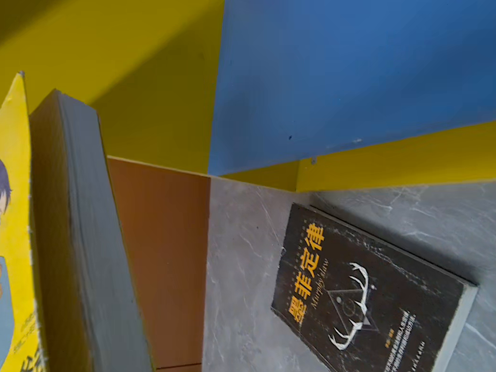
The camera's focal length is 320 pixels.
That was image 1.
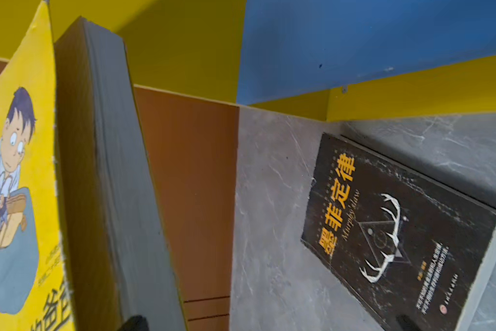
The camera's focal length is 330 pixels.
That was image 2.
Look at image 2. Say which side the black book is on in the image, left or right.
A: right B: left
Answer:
A: right
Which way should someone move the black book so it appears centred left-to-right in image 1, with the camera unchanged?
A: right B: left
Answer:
B: left
